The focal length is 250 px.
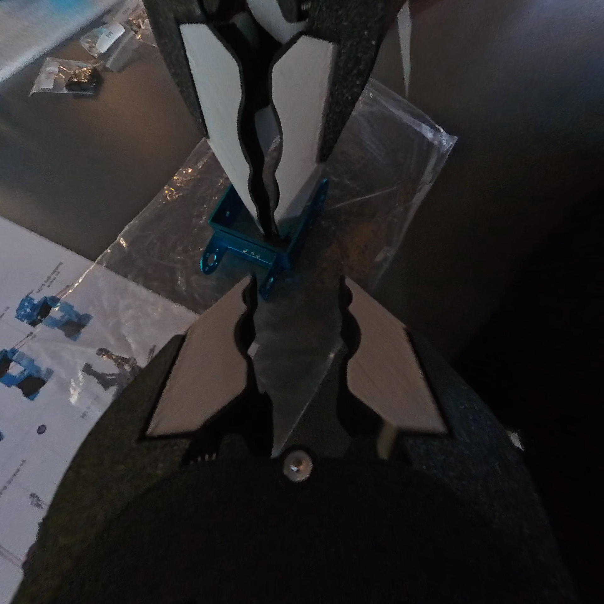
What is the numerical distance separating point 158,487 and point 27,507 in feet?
0.566

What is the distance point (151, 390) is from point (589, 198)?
286 mm

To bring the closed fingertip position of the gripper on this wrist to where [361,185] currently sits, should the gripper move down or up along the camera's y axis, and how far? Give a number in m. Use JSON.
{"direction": "up", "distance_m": 0.073}

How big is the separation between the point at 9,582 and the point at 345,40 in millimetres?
290

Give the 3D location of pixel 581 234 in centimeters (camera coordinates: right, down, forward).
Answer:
(17.7, -4.3, 16.1)

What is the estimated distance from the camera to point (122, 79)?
0.229 metres

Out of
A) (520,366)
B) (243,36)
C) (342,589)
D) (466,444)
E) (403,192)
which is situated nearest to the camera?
(342,589)

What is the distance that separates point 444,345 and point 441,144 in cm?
15.7

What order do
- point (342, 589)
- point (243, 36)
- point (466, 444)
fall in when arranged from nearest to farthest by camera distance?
point (342, 589), point (466, 444), point (243, 36)

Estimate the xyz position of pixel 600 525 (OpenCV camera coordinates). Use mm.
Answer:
(135, 101, 115)

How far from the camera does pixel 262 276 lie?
17.4 cm

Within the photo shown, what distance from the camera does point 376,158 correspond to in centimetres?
19.6

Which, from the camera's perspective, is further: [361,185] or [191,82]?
[361,185]

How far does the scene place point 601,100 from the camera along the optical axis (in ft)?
0.667

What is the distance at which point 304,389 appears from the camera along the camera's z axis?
0.153 meters

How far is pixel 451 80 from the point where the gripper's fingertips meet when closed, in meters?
0.223

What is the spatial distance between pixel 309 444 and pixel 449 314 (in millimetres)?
117

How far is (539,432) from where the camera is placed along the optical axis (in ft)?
0.437

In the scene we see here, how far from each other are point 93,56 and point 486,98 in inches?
13.93

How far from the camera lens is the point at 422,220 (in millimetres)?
181

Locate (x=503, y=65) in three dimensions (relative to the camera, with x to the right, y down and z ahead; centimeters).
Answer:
(17.3, -20.3, 21.7)

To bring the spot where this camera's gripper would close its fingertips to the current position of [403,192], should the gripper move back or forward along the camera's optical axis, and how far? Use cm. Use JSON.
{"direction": "forward", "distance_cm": 3.5}

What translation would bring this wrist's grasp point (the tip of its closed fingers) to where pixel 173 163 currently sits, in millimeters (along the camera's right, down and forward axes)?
(-102, -96, 50)

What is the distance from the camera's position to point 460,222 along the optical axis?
17.9 cm

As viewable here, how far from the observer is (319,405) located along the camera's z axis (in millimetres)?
150

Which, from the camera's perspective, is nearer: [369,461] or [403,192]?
[369,461]

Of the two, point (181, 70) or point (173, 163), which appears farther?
point (173, 163)
